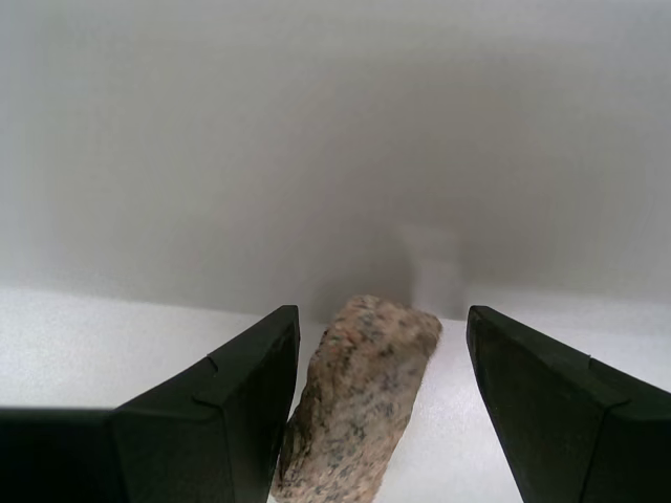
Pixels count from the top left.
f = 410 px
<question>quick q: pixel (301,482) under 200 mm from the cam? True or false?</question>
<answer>True.</answer>
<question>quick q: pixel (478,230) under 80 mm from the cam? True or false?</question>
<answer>False.</answer>
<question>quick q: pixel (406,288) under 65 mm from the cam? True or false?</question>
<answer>False.</answer>
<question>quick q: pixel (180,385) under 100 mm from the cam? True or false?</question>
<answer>True.</answer>
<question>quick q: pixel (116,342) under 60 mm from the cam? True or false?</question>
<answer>False.</answer>
